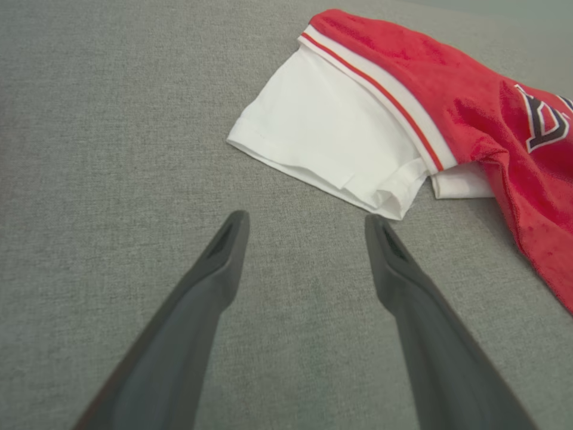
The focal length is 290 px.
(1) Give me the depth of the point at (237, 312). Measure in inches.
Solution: Approx. 5.8 inches.
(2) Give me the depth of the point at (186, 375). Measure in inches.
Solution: Approx. 2.4 inches.
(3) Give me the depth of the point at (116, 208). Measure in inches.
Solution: Approx. 6.1 inches.
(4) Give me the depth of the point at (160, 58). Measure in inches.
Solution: Approx. 8.2 inches.
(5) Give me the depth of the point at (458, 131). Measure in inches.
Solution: Approx. 6.9 inches.
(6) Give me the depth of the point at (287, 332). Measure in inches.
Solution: Approx. 5.8 inches.
